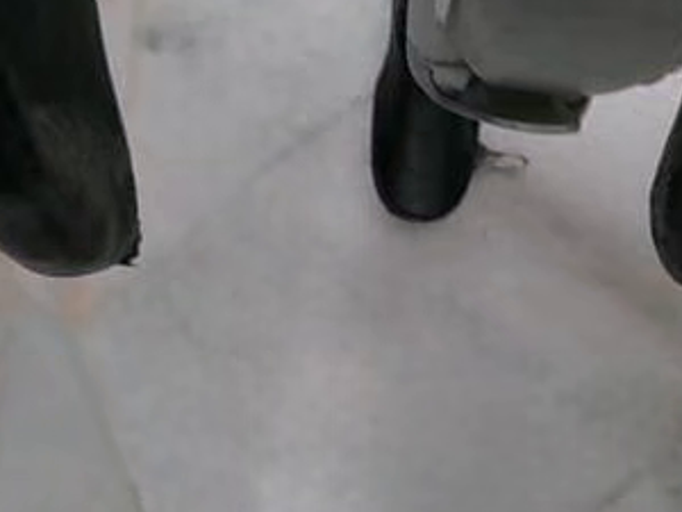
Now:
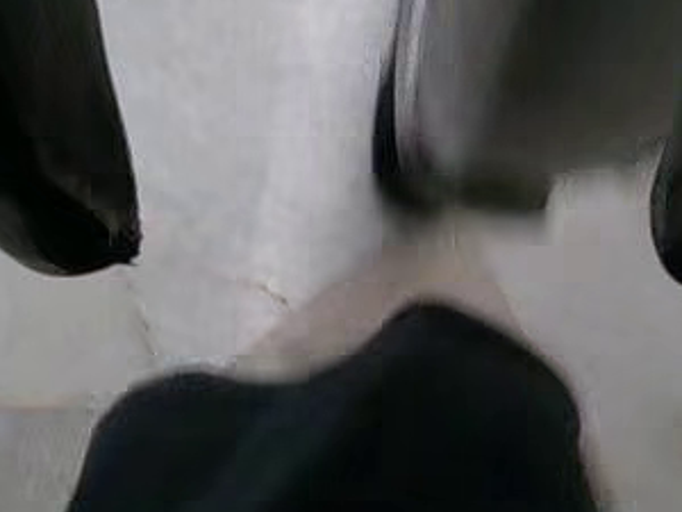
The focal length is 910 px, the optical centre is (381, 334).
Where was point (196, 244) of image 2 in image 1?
out of view
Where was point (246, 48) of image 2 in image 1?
[317, 421]
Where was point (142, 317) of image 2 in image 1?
out of view
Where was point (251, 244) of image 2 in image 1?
out of view
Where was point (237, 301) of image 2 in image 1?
out of view
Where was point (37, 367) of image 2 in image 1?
out of view
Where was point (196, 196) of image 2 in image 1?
out of view
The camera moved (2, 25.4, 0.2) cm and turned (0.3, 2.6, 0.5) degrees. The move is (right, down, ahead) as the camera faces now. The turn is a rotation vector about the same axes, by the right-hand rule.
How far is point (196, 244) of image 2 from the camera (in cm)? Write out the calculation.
Same point in image 1: out of view, so can't triangulate
Depth by eye: about 60.0 cm
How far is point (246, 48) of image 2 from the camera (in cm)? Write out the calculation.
Same point in image 1: (317, 421)
Lens distortion: small
With the camera's turn undone = (317, 421) rotated by (-0.3, -2.6, -0.5) degrees = (276, 427)
Parallax in y = 427 - 48 = 379 px
Pixels from centre = 427 - 334 = 93 px
Depth = (focal length * move down - pixels from centre * move ahead) / parallax = (910 * 25.4 - 93 * 0.2) / 379 = (23114 - 18.6) / 379 = 23095.4 / 379 = 60.9 cm
